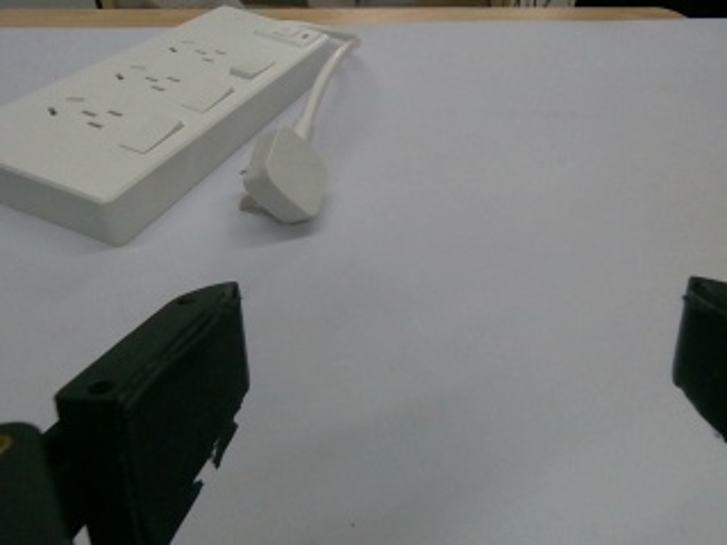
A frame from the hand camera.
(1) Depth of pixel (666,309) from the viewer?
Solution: Pixel (666,309) sits about 22.6 cm away.
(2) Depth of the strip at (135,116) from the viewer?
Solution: The strip at (135,116) sits about 25.2 cm away.
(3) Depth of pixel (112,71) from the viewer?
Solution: Pixel (112,71) sits about 28.1 cm away.
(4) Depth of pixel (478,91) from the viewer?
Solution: Pixel (478,91) sits about 37.0 cm away.
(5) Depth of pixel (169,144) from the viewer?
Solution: Pixel (169,144) sits about 23.9 cm away.
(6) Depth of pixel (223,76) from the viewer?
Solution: Pixel (223,76) sits about 29.1 cm away.
